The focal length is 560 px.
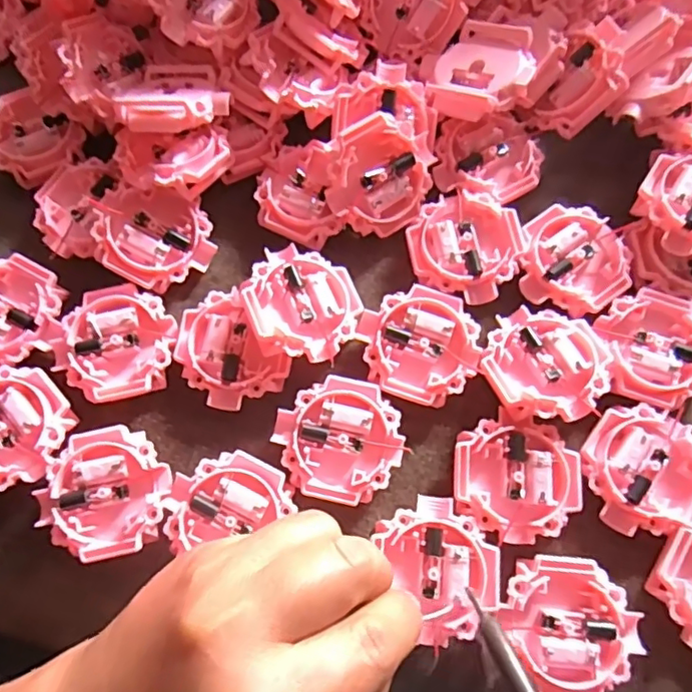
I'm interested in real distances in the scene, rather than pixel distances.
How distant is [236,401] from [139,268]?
0.080 meters

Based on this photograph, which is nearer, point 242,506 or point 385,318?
point 242,506

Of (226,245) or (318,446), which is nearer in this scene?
(318,446)

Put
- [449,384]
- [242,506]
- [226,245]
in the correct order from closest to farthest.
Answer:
[242,506]
[449,384]
[226,245]

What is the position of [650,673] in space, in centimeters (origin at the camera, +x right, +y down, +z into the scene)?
(12.3, 13.3, 23.2)

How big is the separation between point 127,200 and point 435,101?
158 millimetres

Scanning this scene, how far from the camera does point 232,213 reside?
289mm

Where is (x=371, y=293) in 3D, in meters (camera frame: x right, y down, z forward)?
(0.012, -0.025, 0.277)

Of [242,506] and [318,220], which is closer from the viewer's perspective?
[242,506]

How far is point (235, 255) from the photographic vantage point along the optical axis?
281mm

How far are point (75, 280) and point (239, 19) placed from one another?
0.499ft

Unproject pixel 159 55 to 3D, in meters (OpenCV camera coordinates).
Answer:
(-0.099, -0.154, 0.297)

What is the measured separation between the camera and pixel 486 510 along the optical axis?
237 mm

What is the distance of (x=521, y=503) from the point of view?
0.238 m

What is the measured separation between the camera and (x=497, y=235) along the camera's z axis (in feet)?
0.906

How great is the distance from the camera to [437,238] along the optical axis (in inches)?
10.64

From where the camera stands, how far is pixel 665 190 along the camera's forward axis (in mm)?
272

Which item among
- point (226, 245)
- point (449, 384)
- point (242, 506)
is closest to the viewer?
point (242, 506)

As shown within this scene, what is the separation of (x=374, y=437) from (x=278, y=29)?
198 millimetres

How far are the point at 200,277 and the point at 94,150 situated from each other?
0.092 metres

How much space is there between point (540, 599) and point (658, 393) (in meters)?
0.104

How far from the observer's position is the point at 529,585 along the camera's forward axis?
9.01 inches

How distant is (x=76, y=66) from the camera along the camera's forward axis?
0.264 meters
